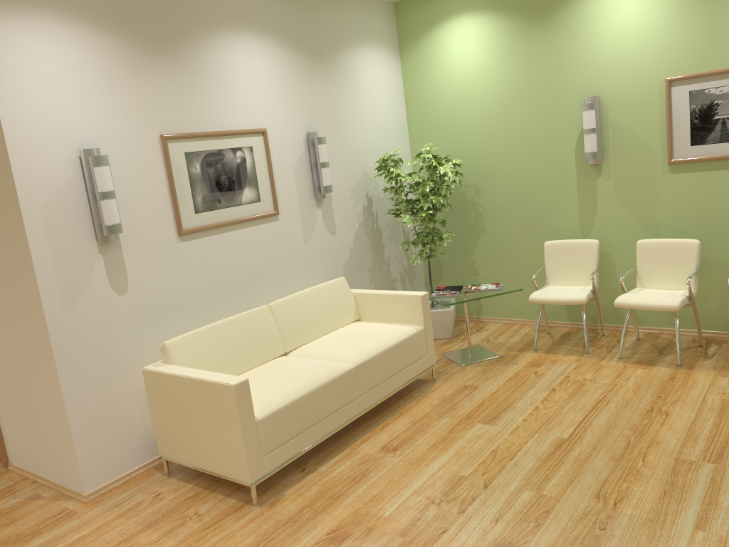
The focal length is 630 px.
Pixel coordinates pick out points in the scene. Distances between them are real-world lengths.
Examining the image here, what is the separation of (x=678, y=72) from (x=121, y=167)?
4.32m

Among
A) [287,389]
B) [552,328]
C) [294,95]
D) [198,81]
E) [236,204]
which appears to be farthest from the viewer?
[552,328]

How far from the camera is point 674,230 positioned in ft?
17.6

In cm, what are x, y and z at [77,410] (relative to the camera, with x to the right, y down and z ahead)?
(-175, 83, 384)

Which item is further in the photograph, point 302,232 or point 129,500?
point 302,232

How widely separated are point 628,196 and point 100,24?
14.3 feet

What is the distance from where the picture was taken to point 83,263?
12.7 ft

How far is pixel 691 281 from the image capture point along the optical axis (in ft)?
16.7

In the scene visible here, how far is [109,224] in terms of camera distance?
3848 mm

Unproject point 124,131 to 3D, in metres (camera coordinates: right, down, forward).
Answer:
(-1.55, -0.91, 4.06)

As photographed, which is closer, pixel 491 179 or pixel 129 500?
pixel 129 500

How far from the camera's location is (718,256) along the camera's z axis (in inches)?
205

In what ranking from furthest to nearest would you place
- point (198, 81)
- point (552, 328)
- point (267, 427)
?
point (552, 328) → point (198, 81) → point (267, 427)

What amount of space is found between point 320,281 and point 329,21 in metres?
2.33

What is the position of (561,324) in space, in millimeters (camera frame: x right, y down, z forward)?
(1914, 495, 6139)

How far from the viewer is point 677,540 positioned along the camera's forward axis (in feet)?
9.37

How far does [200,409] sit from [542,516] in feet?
6.46

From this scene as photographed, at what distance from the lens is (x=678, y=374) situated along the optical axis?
4668 millimetres

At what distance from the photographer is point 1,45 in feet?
11.4

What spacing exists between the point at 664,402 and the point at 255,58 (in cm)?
391

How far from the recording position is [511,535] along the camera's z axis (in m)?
3.04

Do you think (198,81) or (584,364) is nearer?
(198,81)

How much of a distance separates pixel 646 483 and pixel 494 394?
1.50 m
